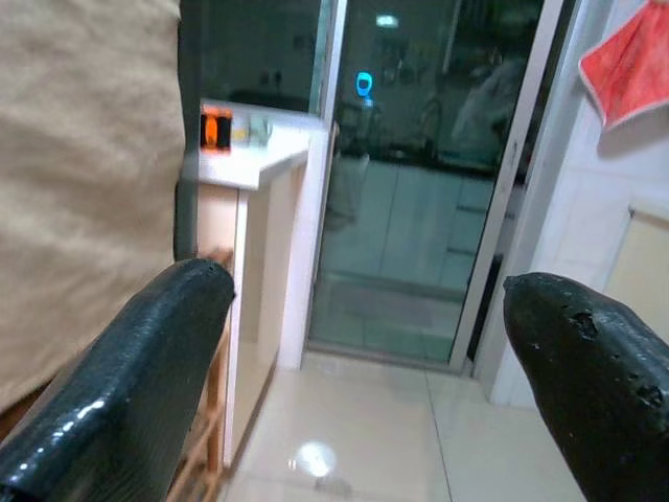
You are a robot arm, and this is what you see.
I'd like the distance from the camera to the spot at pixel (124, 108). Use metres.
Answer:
0.419 meters
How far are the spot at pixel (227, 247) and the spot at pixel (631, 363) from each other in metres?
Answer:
0.790 meters
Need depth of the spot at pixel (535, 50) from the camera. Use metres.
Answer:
1.177 meters
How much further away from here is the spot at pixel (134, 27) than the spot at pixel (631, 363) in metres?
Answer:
0.356 meters
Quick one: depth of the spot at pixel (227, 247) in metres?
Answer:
0.814 meters
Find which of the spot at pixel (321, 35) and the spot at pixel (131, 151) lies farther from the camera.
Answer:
the spot at pixel (321, 35)
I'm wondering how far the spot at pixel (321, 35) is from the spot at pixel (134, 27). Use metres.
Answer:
0.835 meters
